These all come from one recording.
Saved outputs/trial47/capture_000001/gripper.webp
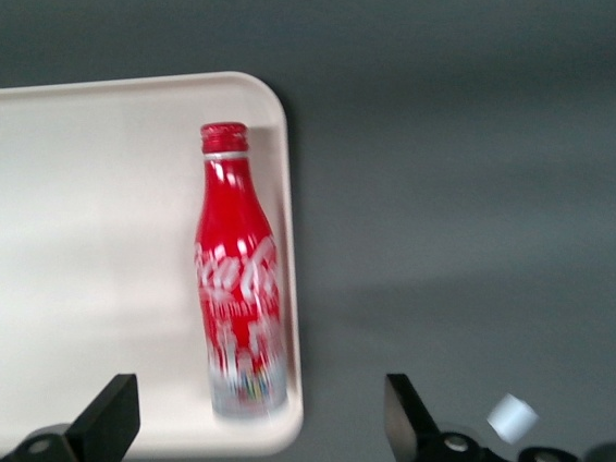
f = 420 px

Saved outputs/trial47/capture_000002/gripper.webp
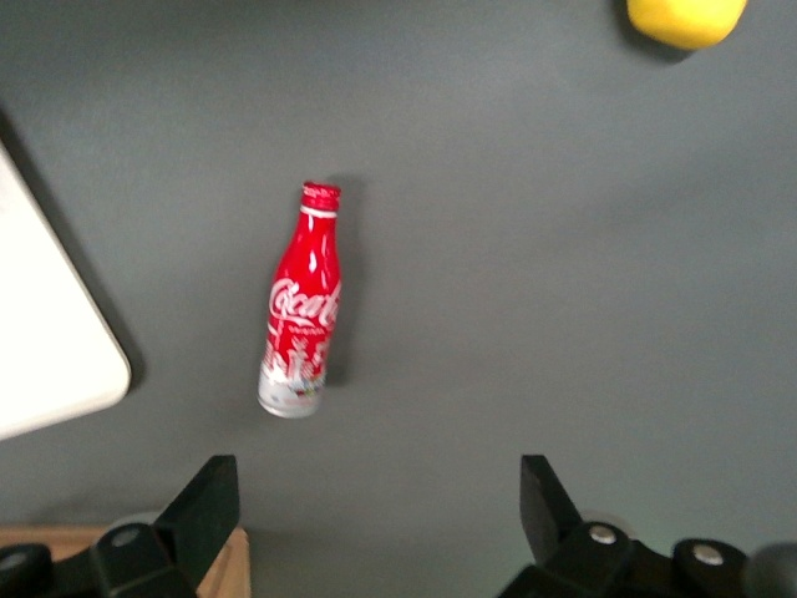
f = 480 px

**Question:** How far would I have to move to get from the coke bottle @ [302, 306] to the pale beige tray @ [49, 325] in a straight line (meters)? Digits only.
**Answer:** 0.222

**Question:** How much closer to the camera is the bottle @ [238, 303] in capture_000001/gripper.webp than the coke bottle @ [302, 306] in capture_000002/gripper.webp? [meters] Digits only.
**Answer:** 0.092

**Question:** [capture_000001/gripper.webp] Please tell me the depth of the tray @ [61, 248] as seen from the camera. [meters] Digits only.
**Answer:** 0.303

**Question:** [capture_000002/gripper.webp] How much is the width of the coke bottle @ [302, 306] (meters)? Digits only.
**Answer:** 0.051

